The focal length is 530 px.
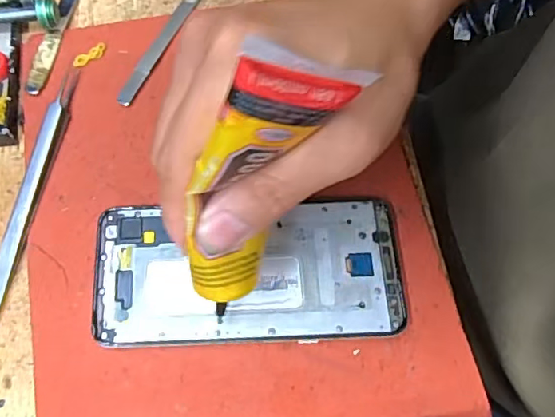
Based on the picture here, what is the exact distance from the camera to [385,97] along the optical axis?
0.624 ft

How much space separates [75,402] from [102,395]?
0.013 meters

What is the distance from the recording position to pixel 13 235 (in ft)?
0.834

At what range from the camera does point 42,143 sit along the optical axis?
0.893ft

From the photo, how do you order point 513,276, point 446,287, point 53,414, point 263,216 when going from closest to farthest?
point 263,216
point 53,414
point 446,287
point 513,276

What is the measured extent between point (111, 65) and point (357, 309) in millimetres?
191

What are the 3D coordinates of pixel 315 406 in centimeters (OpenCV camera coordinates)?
(1.7, 9.0, 24.9)

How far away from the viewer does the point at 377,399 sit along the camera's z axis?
0.826 feet

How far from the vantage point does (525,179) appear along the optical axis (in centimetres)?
28.1

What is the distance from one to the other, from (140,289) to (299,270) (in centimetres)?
7.8

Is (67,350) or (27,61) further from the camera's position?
(27,61)

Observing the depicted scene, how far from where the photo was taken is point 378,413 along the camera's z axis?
24.9 cm

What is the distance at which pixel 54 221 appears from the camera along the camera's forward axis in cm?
26.6

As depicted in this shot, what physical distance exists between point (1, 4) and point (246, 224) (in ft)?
0.718

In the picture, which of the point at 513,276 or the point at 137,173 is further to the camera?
the point at 513,276

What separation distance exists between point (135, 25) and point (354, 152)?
0.192 meters

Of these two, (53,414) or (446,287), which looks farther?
(446,287)

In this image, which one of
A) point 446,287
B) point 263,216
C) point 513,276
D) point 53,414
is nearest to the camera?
point 263,216

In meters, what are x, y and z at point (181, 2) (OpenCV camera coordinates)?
(-0.060, -0.129, 0.324)

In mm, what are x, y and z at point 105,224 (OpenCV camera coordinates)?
(-87, 8, 263)

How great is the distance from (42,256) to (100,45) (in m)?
0.128

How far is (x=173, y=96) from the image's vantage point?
0.195 meters

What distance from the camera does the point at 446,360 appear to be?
0.854ft
